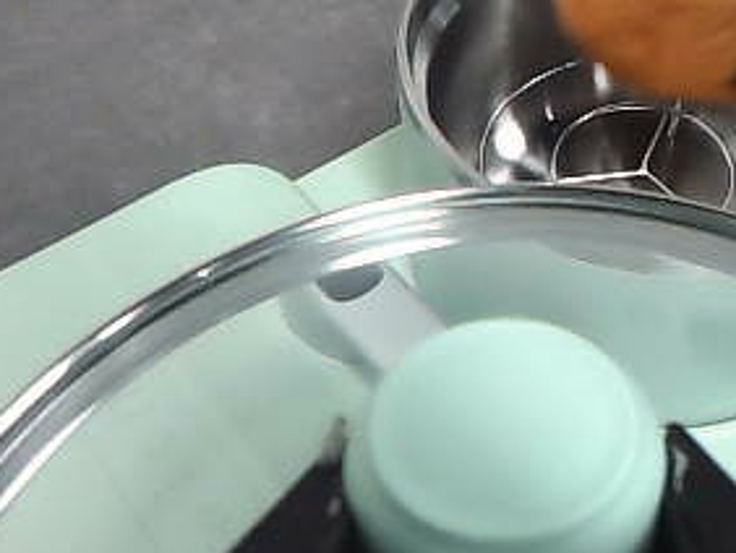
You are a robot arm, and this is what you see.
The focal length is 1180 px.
1. How far back from the lens is the spot at pixel (570, 27)?
The depth is 331 millimeters.
2. Compute the depth difference, the spot at pixel (549, 105) minus the spot at pixel (455, 520).
303 millimeters.
3. What's the 3D distance the spot at pixel (455, 520) to the spot at pixel (570, 27)?
251 millimeters or so.
4. Give the depth of the spot at pixel (565, 442) relative to the camera.
The camera is 107 millimeters from the spot at pixel (565, 442).
5. Identify whichever of the spot at pixel (638, 131) and the spot at pixel (578, 238) lies farther from the camera.
Probably the spot at pixel (638, 131).
6. Tell me the distance from the viewpoint to the spot at pixel (690, 249).
About 176 millimeters from the camera.
